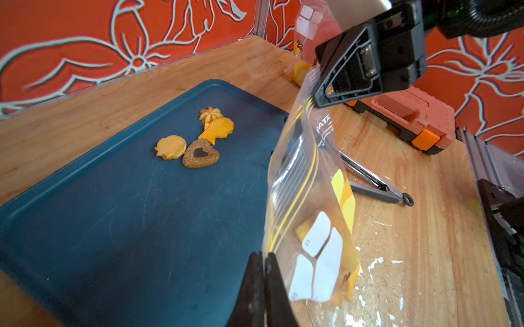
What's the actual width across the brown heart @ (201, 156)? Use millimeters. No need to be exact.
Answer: approx. 46 millimetres
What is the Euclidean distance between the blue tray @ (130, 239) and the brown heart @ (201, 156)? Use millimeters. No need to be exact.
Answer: approx. 124 millimetres
